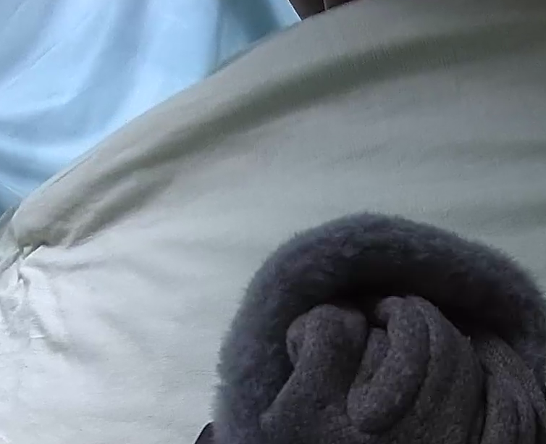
The camera is separated from pixel (227, 258) by 308 millimeters.
From the camera's viewpoint, the closer of pixel (247, 5) and pixel (543, 190) is pixel (543, 190).
Between pixel (201, 365) and pixel (247, 5), the distance is 603 millimeters.
A straight line from pixel (80, 214) to pixel (543, 190) would be 459 millimeters long.
The Euclidean distance from pixel (202, 391) to pixel (227, 258) measures 95 millimeters.
Pixel (221, 142) appears at a camera distance of 402 millimeters.
The distance from the camera to pixel (201, 365) is 259 millimeters.
